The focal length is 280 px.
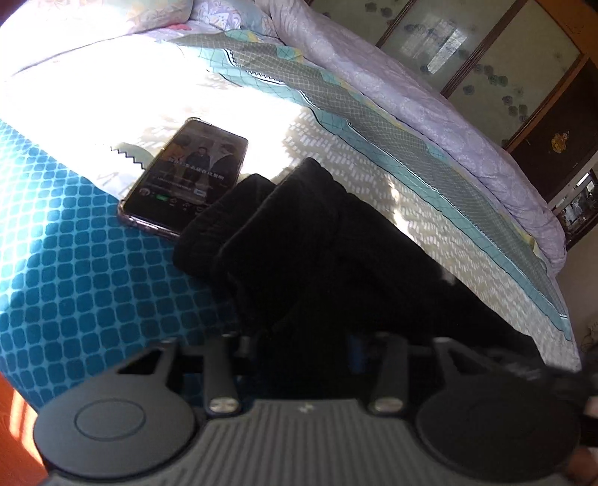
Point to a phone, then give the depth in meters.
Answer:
(187, 175), 0.200 meters

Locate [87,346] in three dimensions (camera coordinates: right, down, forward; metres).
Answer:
(-0.111, 0.045, 0.103)

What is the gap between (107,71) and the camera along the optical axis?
0.240 meters

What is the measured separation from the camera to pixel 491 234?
1.884 ft

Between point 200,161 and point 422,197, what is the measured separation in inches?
14.60

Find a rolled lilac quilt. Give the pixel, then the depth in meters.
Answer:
(429, 112), 0.846 meters

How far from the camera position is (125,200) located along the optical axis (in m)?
0.157

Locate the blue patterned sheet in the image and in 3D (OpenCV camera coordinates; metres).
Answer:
(75, 280), at (-0.130, 0.013, 0.117)

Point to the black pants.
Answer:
(336,261)

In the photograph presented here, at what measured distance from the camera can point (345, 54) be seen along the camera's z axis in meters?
0.837

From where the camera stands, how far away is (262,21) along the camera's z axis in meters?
0.702

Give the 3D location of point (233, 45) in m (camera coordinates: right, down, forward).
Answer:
(-0.156, -0.456, 0.456)

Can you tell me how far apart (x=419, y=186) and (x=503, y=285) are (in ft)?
0.831

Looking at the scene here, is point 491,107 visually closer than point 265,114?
No

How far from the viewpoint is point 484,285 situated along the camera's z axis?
0.381 m

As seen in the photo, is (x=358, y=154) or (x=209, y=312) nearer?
(x=209, y=312)

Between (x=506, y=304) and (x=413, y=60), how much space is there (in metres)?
2.009

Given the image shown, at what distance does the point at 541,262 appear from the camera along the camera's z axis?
746mm

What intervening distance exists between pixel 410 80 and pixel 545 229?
89.3 centimetres

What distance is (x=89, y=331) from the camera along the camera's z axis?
0.355ft
